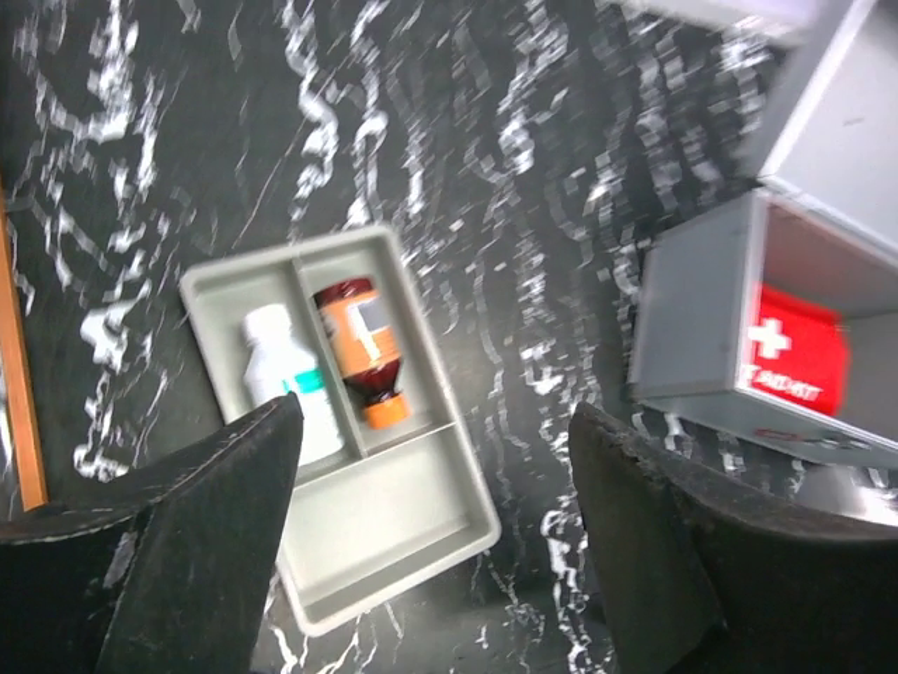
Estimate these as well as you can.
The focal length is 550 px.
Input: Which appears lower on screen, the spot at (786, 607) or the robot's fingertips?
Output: In the shot, the spot at (786, 607) appears lower than the robot's fingertips.
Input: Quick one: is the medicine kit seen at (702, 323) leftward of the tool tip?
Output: No.
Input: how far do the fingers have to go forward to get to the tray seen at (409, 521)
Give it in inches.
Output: 2.8 inches along the approach axis.
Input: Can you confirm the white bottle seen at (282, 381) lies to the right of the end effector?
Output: No.
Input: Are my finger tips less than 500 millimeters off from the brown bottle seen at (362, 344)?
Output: Yes.
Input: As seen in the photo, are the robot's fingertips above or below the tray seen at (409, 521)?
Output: The robot's fingertips appear above the tray seen at (409, 521) in the photo.
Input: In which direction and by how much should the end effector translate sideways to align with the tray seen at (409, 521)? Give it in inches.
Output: Roughly 0.8 inches to the left for the tray seen at (409, 521).
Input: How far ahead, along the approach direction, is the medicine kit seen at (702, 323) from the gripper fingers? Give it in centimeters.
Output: 19.7 centimeters ahead.
